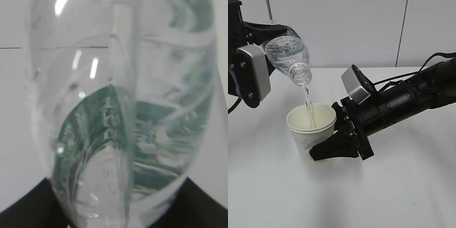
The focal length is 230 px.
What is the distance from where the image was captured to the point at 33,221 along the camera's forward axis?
0.067 metres

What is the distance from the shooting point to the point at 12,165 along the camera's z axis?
31.3cm

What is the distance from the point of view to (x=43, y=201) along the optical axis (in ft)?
0.257

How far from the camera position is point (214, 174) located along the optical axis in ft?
1.375

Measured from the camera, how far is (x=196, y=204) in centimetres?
7.9

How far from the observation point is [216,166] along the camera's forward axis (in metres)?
0.422

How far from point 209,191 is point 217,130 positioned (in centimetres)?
10.9

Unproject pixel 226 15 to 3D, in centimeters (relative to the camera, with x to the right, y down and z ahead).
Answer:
(20.7, -18.1, 42.7)

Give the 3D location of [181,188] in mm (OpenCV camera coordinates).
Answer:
(26, 28, 90)

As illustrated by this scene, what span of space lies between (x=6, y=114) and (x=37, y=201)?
0.279 metres

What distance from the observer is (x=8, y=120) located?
32.5 cm

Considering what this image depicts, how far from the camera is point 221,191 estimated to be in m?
0.414

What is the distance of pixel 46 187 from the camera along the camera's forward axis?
0.286ft

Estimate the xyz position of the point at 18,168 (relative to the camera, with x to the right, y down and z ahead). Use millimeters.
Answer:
(-125, 72, 313)
